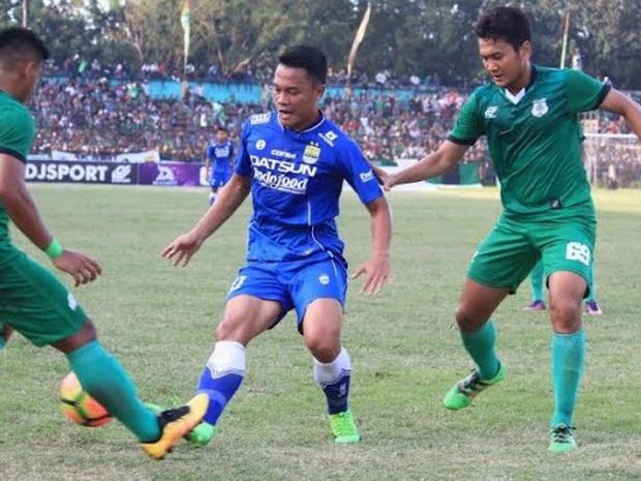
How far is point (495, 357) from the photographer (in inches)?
674

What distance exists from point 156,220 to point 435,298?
86.4 ft

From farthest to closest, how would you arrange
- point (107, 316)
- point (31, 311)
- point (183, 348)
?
point (107, 316) → point (183, 348) → point (31, 311)

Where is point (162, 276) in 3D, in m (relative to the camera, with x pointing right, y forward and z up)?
(-1.96, 34.56, -0.45)

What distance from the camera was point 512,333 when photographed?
24724mm

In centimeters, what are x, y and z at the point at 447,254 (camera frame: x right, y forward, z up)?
(194, 4263, -22)

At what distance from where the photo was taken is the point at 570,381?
14981mm

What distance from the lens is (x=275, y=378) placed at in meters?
19.4

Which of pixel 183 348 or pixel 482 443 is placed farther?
pixel 183 348

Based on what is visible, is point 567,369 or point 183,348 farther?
point 183,348

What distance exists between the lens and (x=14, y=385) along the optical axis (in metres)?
18.3

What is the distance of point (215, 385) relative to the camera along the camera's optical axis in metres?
14.5

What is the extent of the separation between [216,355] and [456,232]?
38591 mm

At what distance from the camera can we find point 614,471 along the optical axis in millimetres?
13403

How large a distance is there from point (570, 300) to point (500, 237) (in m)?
1.32

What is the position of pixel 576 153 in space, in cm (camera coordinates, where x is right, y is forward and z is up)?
(147, 1598, 50)

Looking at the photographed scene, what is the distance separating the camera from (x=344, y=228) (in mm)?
54970

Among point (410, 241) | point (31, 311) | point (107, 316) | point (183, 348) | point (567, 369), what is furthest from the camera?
point (410, 241)

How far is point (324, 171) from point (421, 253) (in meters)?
27.7

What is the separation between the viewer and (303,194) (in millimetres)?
15203

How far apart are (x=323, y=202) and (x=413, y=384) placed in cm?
393

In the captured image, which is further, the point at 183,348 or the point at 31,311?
the point at 183,348

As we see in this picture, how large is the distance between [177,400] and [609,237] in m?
35.9
